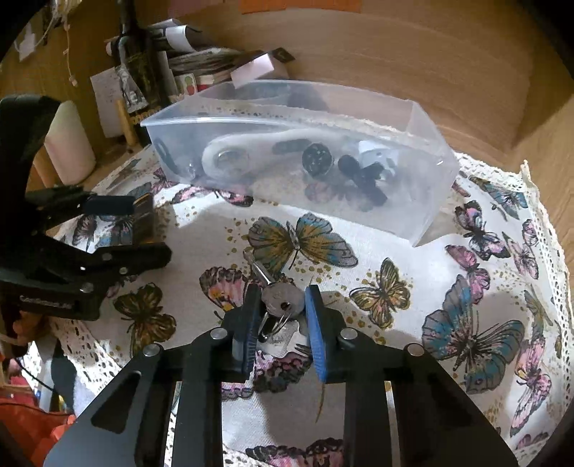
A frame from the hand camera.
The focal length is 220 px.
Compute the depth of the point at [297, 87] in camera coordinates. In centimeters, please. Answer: Around 23.1 cm.
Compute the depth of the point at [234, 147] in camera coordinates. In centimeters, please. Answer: Around 15.1 cm.
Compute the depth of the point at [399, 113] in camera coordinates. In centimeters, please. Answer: Around 21.0 cm.
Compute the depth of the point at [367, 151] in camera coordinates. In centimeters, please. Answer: Around 11.7 cm.
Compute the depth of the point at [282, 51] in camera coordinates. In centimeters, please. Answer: Around 25.7 cm.
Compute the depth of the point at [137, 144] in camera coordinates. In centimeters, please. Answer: Around 31.8 cm.
